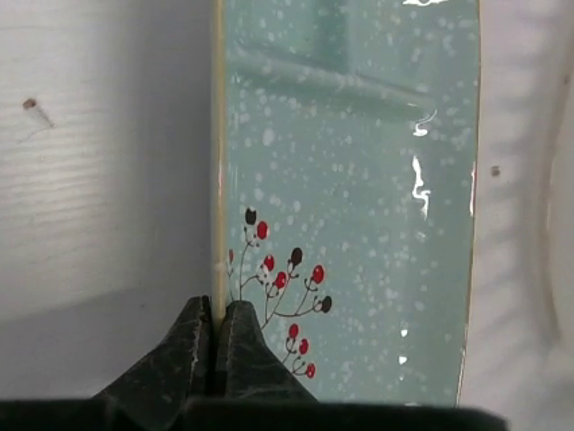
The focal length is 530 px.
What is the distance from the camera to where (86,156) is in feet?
0.496

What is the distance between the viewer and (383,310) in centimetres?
20.4

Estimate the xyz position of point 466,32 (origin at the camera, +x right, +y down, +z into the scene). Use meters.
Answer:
(0.071, -0.072, 0.221)

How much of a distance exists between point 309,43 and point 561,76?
0.548ft

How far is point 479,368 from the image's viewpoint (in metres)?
0.259

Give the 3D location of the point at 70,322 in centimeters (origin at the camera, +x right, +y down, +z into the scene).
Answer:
(-6.4, 3.2, 14.9)

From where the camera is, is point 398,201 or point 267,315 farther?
point 398,201

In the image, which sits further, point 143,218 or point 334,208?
point 334,208

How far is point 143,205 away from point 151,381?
0.283 feet

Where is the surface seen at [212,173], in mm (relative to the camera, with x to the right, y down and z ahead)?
(-22, -12, 157)

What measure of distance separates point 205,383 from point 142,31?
11.3cm

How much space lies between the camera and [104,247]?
0.507 ft

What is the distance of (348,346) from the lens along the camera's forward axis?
194mm

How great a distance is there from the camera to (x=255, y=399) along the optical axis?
0.256 ft

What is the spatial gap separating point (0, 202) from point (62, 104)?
33 millimetres

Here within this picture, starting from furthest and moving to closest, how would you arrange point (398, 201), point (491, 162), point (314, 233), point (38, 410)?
point (491, 162)
point (398, 201)
point (314, 233)
point (38, 410)

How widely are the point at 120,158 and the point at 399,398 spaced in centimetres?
14.0

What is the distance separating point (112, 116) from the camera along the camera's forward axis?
155 mm

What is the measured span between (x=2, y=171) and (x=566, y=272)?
0.253 m

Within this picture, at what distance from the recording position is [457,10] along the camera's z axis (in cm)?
21.8

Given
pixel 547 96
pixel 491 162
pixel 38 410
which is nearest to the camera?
pixel 38 410

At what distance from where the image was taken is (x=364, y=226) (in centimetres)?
19.7
